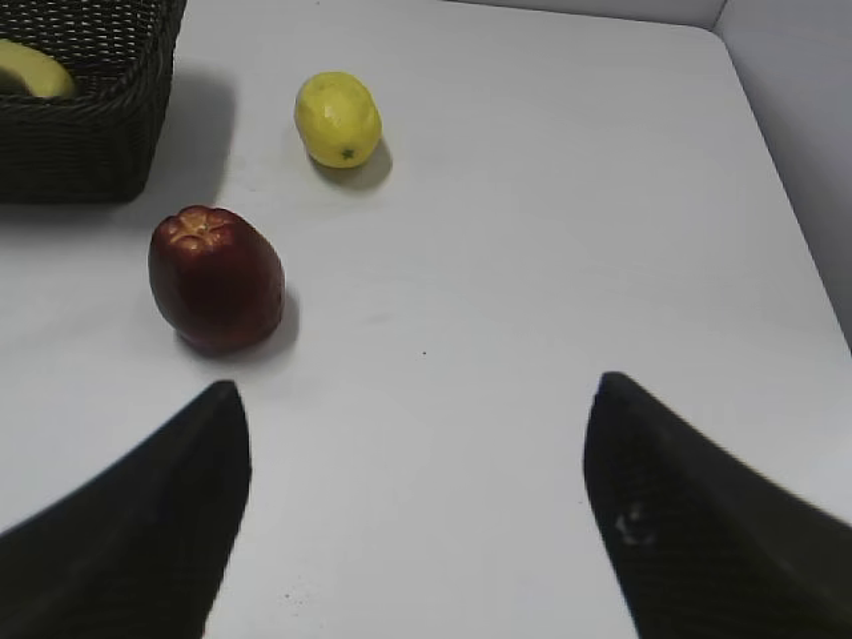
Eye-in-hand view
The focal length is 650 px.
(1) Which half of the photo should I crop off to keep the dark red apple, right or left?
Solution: right
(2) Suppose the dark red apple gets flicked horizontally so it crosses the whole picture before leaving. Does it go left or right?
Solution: right
